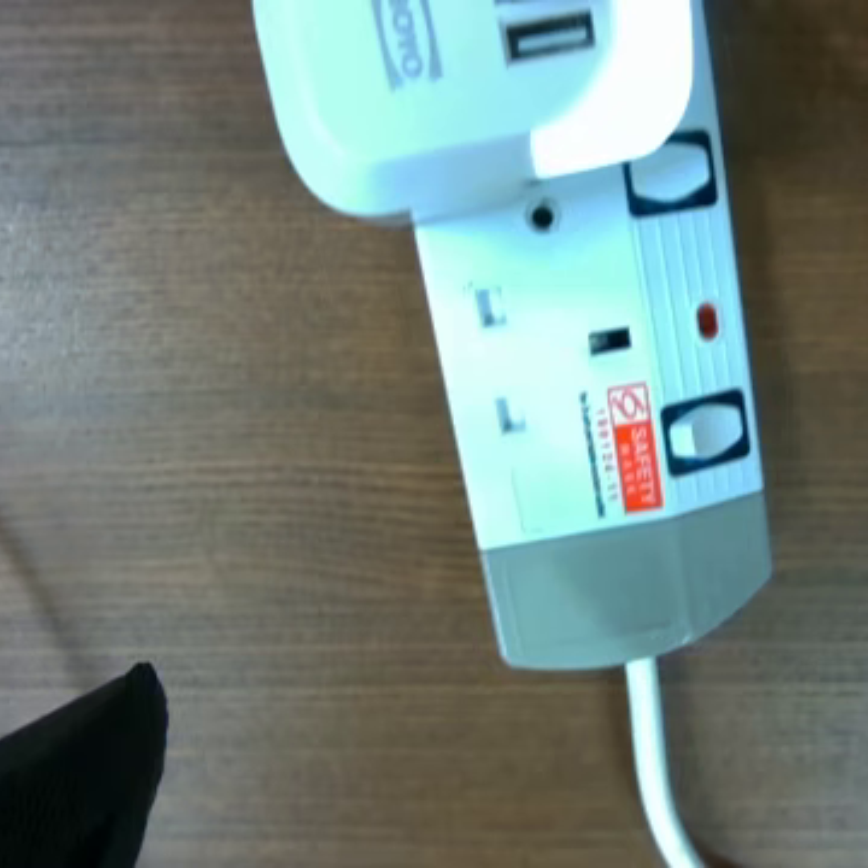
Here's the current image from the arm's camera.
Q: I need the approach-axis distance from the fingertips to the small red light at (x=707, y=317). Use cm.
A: 8.9 centimeters in the pointing direction.
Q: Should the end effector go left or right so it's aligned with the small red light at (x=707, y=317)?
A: Right, as far as I can tell.
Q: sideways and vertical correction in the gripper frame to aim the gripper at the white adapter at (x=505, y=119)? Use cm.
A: To center the white adapter at (x=505, y=119) on the tool axis, the gripper moves 0.6 centimeters to the left and 6.5 centimeters up.
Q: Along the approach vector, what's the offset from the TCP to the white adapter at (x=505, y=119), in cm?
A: 5.8 centimeters.
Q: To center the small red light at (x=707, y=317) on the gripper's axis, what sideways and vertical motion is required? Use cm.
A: It's 3.4 centimeters to the right and 2.4 centimeters up.
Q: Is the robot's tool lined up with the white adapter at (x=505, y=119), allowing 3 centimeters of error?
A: no
